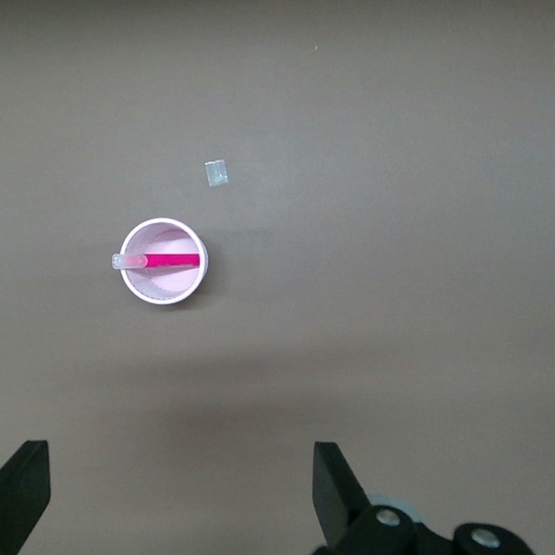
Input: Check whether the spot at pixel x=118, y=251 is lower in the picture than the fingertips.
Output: no
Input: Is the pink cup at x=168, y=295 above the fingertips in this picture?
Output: yes
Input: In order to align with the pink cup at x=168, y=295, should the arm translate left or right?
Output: left
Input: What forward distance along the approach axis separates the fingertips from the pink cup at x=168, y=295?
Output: 34.7 centimetres
